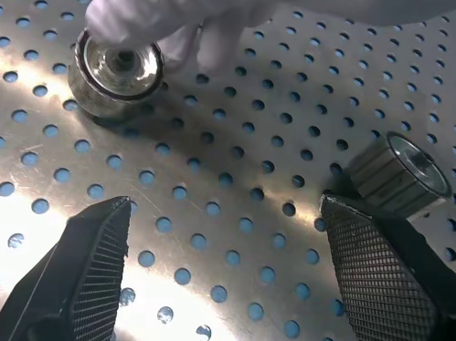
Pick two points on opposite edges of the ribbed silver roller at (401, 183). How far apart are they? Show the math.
Actual size ≈ 3.7 cm
Opposite edges: (370, 144), (424, 211)
Apparent size = √((424 − 370)² + (211 − 144)²) = 86 px
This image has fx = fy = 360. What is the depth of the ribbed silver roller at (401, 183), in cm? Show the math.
Depth = focal length × actual size ÷ apparent size = 360 × 3.7 ÷ 86 = 15.5 cm
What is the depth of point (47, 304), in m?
0.061
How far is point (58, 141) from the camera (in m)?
0.163
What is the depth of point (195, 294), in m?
0.147
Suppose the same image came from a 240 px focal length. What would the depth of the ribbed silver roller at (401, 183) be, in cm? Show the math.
Depth = focal length × actual size ÷ apparent size = 240 × 3.7 ÷ 86 = 10.3 cm
